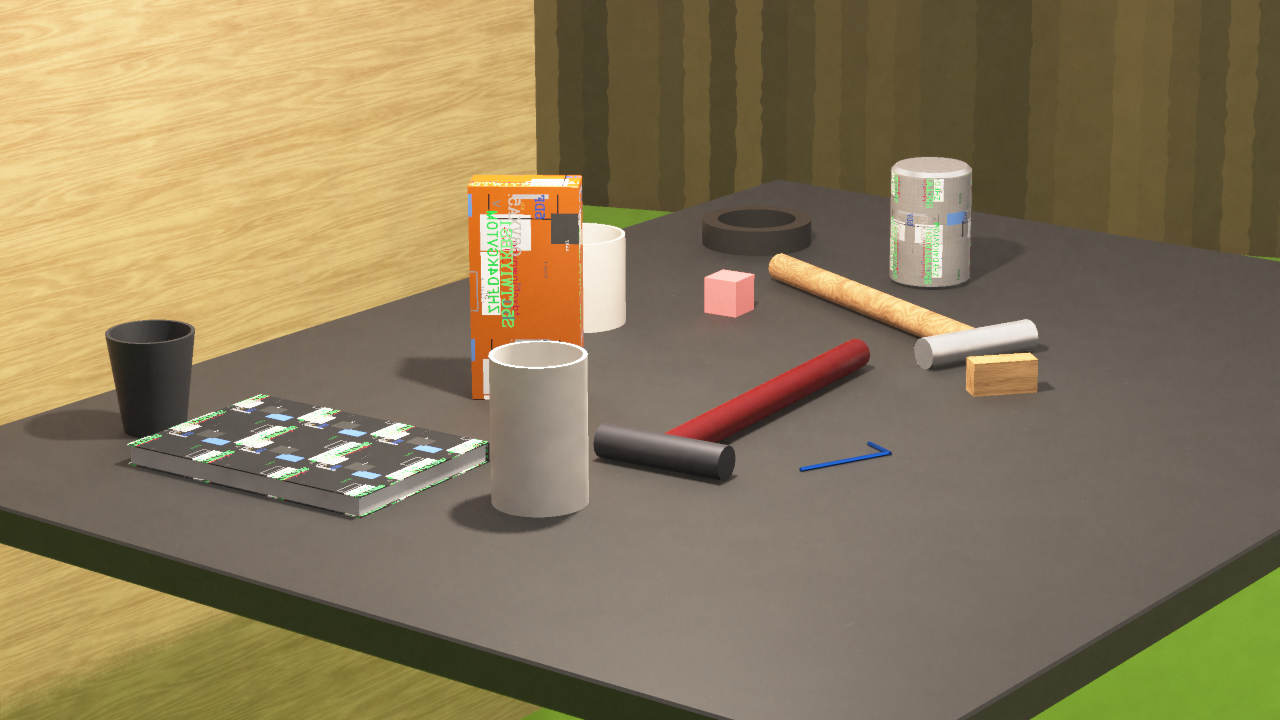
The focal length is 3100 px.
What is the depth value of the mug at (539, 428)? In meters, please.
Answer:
2.2
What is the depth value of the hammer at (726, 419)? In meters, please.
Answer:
2.4
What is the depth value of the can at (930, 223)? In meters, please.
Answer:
2.8
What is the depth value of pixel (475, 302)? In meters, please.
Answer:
2.5
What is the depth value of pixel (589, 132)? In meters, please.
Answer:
6.1
